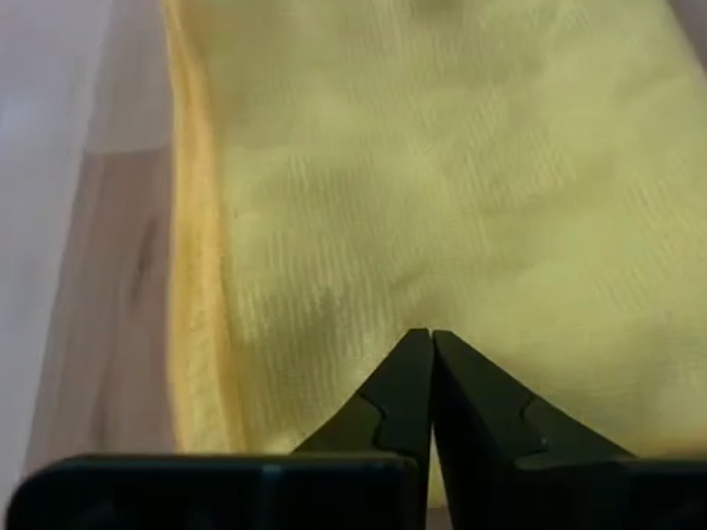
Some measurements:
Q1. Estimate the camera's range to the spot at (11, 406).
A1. 13.9 cm

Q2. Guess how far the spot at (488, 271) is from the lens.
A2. 12.9 cm

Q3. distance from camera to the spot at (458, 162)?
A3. 14.3 cm

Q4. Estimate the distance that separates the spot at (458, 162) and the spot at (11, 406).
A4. 13.6 cm

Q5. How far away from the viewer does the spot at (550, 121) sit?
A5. 14.5 cm

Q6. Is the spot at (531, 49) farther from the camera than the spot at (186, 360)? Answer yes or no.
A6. Yes

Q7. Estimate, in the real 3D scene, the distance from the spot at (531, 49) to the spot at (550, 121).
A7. 2.7 cm

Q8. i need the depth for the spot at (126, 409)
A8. 13.4 cm

